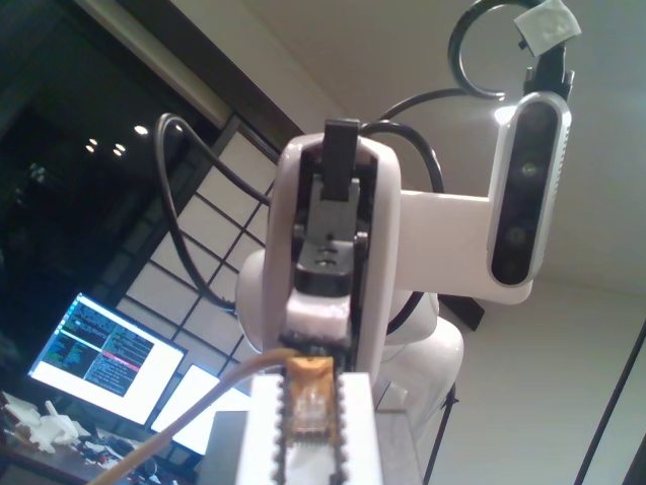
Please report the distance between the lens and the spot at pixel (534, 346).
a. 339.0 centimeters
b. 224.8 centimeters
a. 339.0 centimeters
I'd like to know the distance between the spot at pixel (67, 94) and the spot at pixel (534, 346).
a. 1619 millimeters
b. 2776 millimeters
b. 2776 millimeters
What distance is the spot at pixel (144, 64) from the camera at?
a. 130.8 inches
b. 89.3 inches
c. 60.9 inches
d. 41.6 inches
a. 130.8 inches
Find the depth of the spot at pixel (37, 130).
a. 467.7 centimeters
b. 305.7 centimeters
b. 305.7 centimeters
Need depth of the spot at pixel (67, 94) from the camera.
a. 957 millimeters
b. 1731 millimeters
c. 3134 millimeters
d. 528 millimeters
c. 3134 millimeters
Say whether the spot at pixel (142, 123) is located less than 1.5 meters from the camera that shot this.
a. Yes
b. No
b. No
